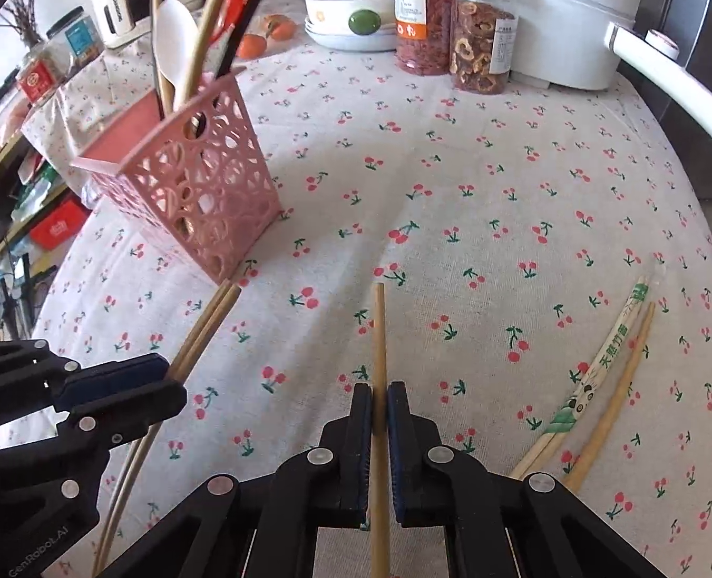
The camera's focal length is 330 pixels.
camera depth of the spot at pixel 487,289	15.9cm
distance the spot at pixel 487,289 to the spot at pixel 475,397	5.7cm
measured depth of the spot at pixel 153,492	12.5cm
the spot at pixel 475,397 z distance from camera	13.4cm
closer to camera (the spot at pixel 344,180 vs the spot at pixel 530,280)	the spot at pixel 530,280
estimated 3D distance, the spot at pixel 631,405 to the spot at pixel 153,492	26.1cm
depth at the spot at pixel 169,158	11.2cm
